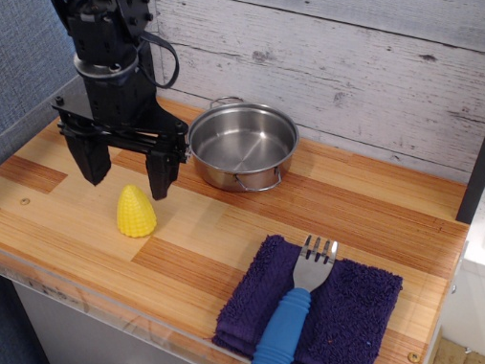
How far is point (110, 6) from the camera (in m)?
0.344
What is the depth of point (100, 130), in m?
0.419
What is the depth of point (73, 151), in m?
0.425
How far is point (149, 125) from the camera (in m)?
0.394
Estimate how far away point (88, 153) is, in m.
0.429
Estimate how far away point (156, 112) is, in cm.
40.2
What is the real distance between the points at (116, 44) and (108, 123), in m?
0.063
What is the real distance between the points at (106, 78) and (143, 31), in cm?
3.8
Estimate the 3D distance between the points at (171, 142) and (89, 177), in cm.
8.2
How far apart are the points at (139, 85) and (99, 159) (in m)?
0.081
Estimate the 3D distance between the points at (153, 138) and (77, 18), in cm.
10.1
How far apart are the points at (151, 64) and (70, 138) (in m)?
0.079
